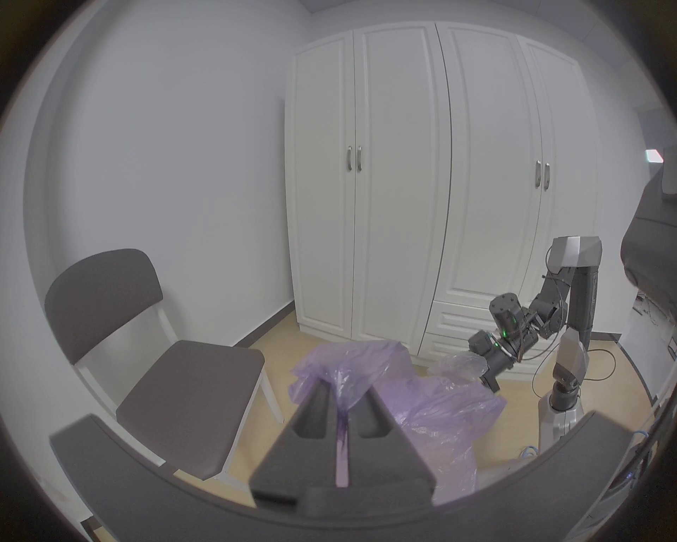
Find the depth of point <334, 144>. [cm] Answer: 73.5 cm
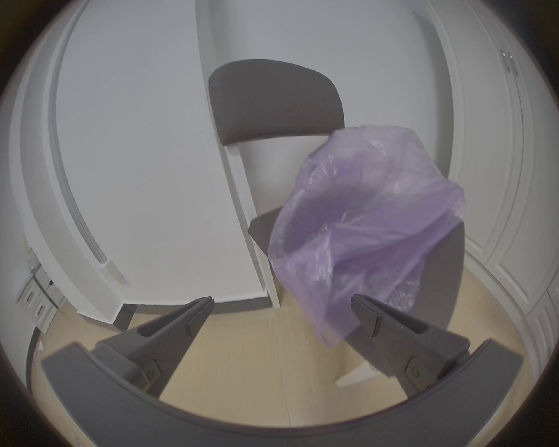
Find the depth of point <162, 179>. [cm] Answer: 30.9 cm
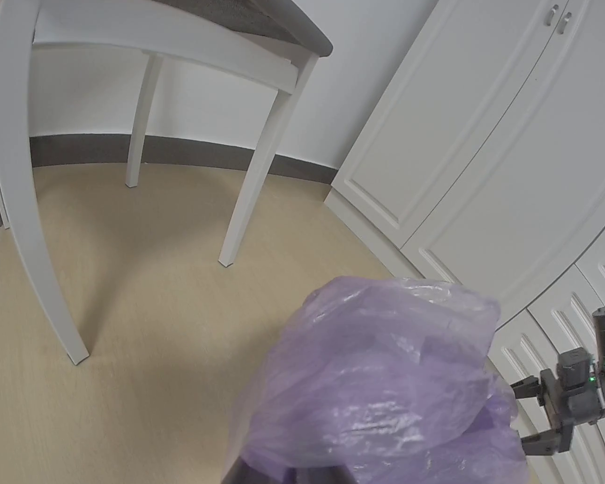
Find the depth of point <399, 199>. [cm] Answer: 81.9 cm
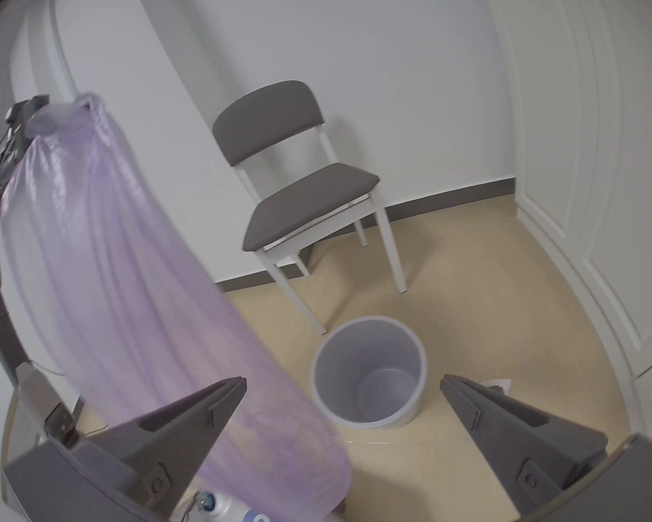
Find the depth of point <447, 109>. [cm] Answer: 70.8 cm
